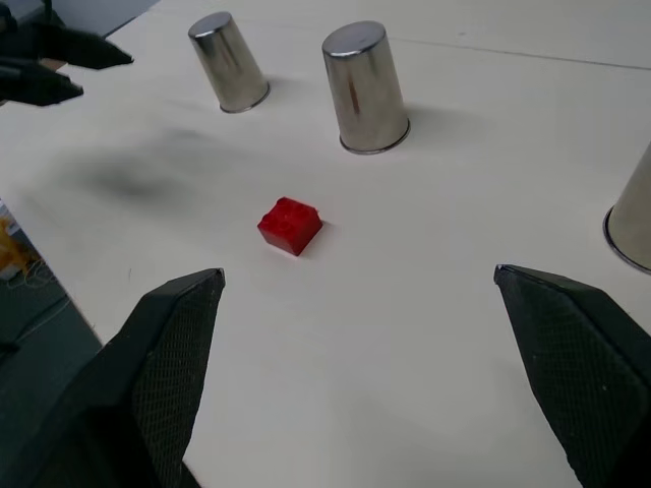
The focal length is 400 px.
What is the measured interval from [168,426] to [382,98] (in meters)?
0.266

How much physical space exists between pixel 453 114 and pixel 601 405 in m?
0.285

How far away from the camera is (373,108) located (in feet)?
0.944

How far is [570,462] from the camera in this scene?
0.072 m

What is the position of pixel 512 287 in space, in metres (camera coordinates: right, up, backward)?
(0.046, -0.011, -0.096)

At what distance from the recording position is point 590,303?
0.072 metres

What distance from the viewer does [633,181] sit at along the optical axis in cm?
19.4

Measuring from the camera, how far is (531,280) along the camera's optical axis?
0.087 metres

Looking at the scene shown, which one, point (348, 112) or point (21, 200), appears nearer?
point (348, 112)

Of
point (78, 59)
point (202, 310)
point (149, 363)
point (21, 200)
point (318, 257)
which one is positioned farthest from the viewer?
point (21, 200)

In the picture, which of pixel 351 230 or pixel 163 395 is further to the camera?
pixel 351 230

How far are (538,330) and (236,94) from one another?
37.7 centimetres

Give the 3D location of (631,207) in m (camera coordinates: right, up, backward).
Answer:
(0.155, 0.018, -0.197)

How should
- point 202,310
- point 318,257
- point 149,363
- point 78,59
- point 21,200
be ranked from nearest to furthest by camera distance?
point 149,363
point 202,310
point 318,257
point 78,59
point 21,200

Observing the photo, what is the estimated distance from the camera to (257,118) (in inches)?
15.37

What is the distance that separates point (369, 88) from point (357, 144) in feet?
0.151

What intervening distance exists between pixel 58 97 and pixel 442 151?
0.946ft

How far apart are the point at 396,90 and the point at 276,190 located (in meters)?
0.116

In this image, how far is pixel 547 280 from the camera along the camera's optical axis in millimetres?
84

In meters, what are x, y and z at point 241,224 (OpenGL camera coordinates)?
(-0.059, 0.014, -0.301)

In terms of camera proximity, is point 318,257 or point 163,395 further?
point 318,257

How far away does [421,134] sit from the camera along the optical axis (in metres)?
0.309

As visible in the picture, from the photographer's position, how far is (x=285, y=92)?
408 millimetres
